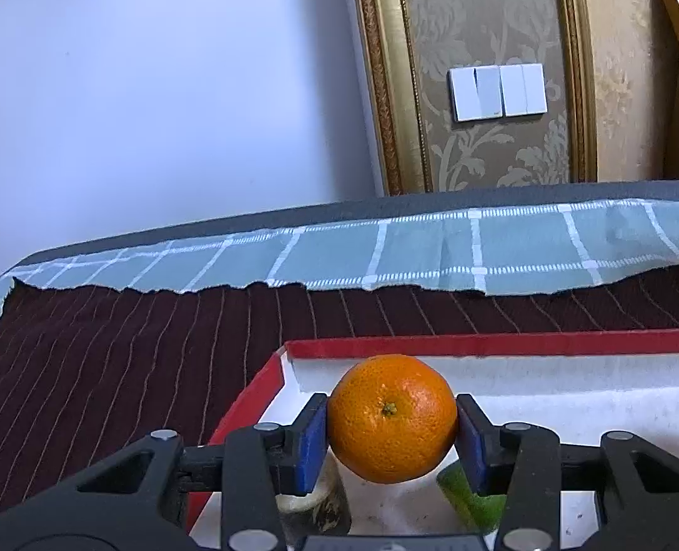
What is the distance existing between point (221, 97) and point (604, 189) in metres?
0.641

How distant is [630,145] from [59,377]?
1035mm

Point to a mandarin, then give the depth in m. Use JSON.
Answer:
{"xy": [393, 417], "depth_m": 0.128}

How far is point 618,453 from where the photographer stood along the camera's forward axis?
77mm

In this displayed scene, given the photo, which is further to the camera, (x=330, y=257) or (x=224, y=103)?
(x=224, y=103)

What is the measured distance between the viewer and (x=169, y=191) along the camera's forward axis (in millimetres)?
842

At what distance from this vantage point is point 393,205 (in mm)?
523

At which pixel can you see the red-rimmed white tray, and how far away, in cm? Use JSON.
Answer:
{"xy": [553, 344], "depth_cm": 21.2}

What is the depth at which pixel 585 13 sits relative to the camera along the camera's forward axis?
657 mm

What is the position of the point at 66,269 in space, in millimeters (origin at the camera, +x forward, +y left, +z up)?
(583, 388, 11)

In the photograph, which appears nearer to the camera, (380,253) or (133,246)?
(380,253)

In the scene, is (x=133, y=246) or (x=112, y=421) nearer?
(x=112, y=421)

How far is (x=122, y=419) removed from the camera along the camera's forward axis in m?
0.269

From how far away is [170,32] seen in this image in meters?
0.724

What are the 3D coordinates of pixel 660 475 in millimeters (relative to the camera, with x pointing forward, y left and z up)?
(69, -61, -39)

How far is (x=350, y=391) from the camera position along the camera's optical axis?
137mm

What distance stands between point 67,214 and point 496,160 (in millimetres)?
835

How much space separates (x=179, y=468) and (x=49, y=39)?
0.956 m

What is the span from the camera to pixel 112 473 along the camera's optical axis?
0.082 meters
